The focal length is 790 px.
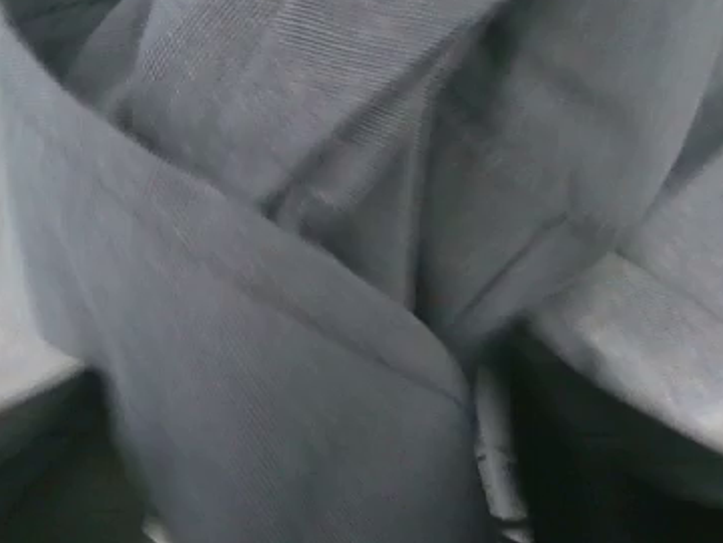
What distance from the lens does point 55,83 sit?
0.318ft

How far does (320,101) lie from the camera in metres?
0.096

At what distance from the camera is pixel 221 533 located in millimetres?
104

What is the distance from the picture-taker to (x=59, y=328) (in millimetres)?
112

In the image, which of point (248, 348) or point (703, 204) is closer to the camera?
point (248, 348)

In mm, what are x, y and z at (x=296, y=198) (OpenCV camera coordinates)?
(-8, -9, 100)

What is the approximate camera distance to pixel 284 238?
0.095m

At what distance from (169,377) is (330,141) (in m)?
0.036

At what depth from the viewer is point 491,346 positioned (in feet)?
0.430

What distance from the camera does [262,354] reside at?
3.84 inches

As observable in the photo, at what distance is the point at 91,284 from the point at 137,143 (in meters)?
0.020

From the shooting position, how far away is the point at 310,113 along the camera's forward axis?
97 mm

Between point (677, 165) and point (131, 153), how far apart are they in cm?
8.9

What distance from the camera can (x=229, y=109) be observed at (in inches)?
3.84

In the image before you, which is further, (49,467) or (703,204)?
(703,204)

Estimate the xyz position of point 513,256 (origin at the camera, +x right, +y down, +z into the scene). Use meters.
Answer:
(0.023, -0.002, 0.119)

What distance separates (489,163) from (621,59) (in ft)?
0.078

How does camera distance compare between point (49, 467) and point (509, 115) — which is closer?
point (49, 467)

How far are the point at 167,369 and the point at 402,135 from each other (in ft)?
0.138

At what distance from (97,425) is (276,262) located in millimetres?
34

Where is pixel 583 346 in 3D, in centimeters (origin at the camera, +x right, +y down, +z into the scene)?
(4.3, 1.4, 15.2)
